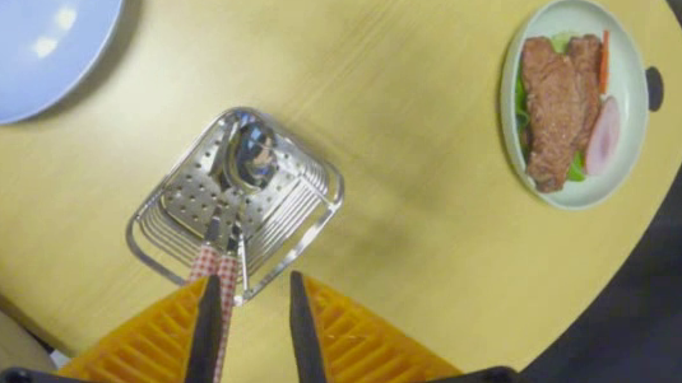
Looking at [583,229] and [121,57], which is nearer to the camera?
[121,57]

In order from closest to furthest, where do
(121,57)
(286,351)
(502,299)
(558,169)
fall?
(121,57)
(558,169)
(286,351)
(502,299)

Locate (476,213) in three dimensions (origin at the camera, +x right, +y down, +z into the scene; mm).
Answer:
(118, 25, 354)

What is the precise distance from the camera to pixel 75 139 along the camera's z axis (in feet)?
0.860

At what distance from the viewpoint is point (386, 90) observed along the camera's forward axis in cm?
30.7

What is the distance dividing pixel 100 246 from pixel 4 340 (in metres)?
0.146

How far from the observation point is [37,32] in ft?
0.740

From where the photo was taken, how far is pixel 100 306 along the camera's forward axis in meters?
0.303

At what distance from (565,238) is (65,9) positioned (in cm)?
51.0

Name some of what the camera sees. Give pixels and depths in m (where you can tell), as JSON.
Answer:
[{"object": "wire cutlery holder", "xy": [235, 205]}, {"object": "blue plate", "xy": [13, 1], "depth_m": 0.212}, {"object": "red-checked handle", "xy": [227, 299]}, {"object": "spoon bowl", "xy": [253, 152]}]

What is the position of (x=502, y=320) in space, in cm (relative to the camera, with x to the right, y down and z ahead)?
(17.3, 16.0, 40.0)

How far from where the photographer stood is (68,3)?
8.85 inches

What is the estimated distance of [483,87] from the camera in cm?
32.6

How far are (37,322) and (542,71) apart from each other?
513mm

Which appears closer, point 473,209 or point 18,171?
point 18,171

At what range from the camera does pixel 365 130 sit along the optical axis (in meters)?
0.311

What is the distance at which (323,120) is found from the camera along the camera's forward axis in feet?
0.990

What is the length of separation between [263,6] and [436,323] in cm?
35.1
